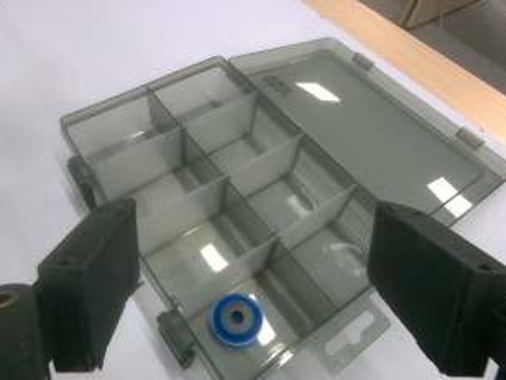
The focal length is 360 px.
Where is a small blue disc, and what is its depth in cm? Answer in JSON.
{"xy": [237, 313], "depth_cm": 20.3}
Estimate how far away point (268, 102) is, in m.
0.254
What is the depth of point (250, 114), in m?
0.266
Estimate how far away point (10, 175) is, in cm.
25.6
